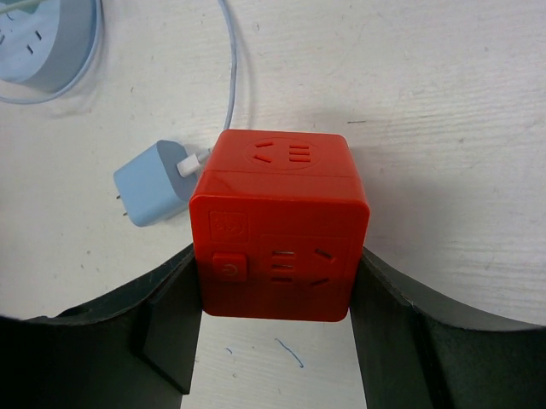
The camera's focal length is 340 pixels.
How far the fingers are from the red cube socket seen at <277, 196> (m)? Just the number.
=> 0.048
